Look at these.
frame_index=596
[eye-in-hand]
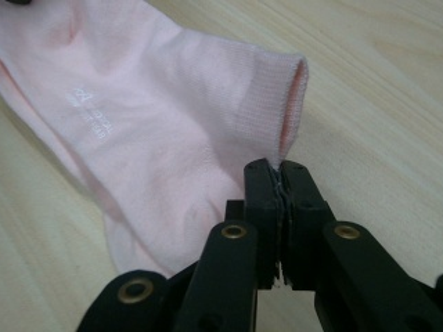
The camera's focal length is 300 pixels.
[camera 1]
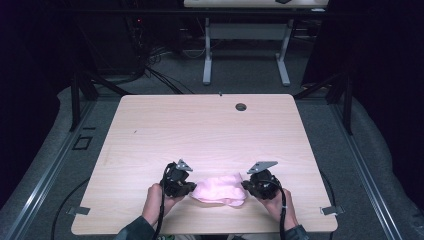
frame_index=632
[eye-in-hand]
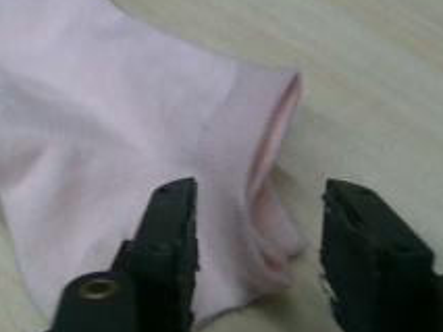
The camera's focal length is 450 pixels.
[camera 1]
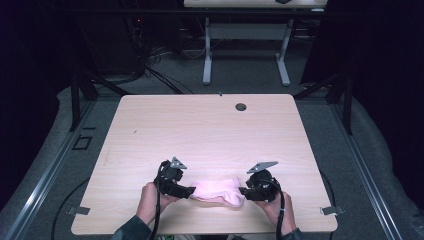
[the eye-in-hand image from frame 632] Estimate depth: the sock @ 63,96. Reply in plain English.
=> 6.4in, roughly.
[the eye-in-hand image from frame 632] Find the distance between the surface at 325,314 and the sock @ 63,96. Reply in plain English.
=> Somewhere around 4.5in.
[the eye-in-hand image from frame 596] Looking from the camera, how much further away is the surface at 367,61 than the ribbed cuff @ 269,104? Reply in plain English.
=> Roughly 1.9in.
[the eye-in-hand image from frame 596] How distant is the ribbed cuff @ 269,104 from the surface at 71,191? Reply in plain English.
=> The distance is about 4.1in.
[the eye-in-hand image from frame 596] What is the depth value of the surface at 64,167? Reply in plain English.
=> 5.9in or so.
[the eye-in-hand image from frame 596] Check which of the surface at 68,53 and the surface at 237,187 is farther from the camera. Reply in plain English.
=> I'd go with the surface at 68,53.
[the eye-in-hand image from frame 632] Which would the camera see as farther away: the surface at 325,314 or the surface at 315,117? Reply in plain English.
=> the surface at 315,117
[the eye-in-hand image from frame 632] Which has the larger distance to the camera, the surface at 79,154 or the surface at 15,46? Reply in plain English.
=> The surface at 15,46 is further away.
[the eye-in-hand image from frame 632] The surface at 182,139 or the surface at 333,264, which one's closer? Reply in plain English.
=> The surface at 333,264, it seems.
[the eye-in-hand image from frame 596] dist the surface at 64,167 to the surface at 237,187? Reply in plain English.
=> Roughly 3.4in in a straight line.
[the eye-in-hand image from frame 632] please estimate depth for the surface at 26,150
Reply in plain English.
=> About 5.5in from the camera.
